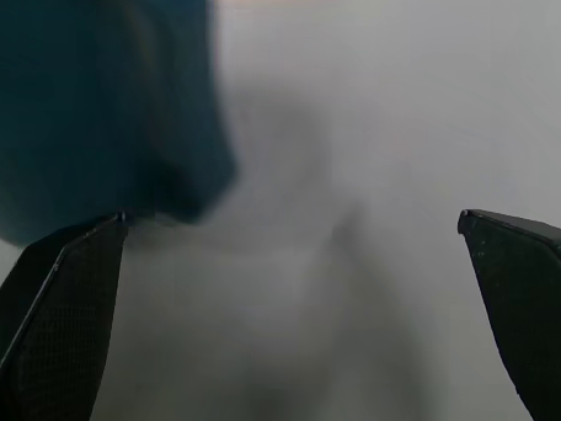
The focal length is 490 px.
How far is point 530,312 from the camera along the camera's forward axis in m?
0.080

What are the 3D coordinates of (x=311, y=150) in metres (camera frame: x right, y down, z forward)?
(0.011, -0.021, 0.171)

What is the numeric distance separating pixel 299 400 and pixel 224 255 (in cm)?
4.6

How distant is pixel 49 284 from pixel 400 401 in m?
0.081

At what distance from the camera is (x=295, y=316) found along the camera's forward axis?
12.6 cm

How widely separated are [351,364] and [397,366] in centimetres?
1.1

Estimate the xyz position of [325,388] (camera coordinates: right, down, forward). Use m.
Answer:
(0.010, 0.041, 0.114)

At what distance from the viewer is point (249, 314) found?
0.126 m

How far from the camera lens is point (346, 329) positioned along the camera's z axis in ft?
0.403

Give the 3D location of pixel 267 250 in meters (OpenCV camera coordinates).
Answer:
(-0.004, 0.012, 0.141)

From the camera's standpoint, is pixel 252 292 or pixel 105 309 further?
pixel 252 292

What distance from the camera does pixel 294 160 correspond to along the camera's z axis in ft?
0.549

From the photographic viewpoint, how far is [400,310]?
4.92 inches

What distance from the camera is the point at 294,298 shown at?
0.130 meters

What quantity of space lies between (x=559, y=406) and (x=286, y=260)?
3.04 inches

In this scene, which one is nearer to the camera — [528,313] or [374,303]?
[528,313]

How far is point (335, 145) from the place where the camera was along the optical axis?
172 mm

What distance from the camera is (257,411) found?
11.0cm

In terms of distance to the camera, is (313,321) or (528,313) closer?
(528,313)

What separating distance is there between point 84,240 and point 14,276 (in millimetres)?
13

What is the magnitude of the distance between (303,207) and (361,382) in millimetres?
57
